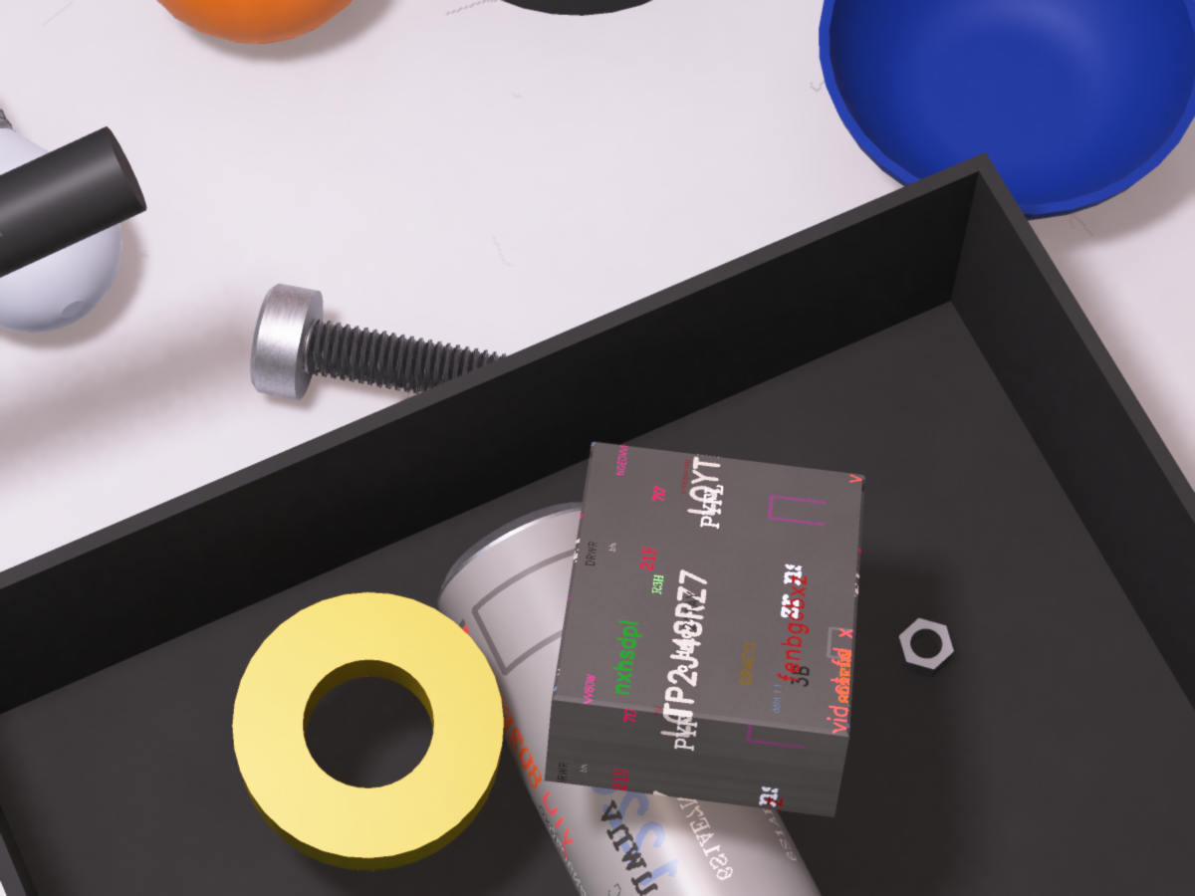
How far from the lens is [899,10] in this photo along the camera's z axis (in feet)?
2.97

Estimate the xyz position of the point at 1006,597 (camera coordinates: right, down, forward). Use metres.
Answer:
(0.109, 0.040, 0.836)

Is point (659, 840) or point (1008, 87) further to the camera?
point (1008, 87)

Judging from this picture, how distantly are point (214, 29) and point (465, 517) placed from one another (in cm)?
15.8

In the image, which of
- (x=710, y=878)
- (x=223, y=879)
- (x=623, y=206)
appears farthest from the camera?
(x=623, y=206)

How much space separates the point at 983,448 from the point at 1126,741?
0.09 metres

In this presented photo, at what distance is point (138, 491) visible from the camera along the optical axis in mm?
853

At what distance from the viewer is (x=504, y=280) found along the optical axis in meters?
0.88

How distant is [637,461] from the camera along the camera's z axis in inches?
30.19

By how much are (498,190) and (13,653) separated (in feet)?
0.65

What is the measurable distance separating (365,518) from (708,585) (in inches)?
4.77

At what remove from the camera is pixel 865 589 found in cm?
83.7

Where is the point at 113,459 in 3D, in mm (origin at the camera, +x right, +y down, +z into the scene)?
(-132, 3, 857)

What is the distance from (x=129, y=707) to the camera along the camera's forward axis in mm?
823

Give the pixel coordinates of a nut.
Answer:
[932,634]

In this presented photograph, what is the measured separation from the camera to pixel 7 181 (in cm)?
73.3

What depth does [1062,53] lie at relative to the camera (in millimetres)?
907

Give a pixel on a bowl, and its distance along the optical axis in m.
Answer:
(1015, 90), 0.902 m

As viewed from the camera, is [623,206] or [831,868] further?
[623,206]
